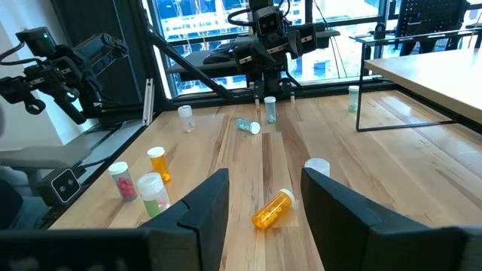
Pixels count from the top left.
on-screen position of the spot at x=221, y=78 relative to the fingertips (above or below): Above.
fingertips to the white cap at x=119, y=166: 13 inches.
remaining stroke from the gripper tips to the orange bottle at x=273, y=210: 7 inches.
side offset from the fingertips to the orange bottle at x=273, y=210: 1 inch to the right.
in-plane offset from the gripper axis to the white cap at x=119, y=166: You'd move 8 inches left and 5 inches down.
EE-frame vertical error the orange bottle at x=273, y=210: 6 inches down.
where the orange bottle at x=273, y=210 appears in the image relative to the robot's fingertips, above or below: Below.
